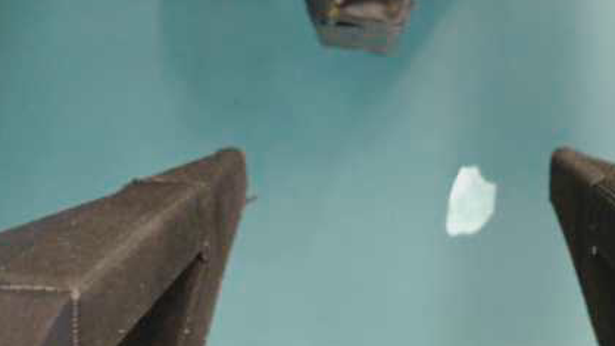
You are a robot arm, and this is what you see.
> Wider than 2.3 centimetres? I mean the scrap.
nope
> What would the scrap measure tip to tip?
1.9 centimetres
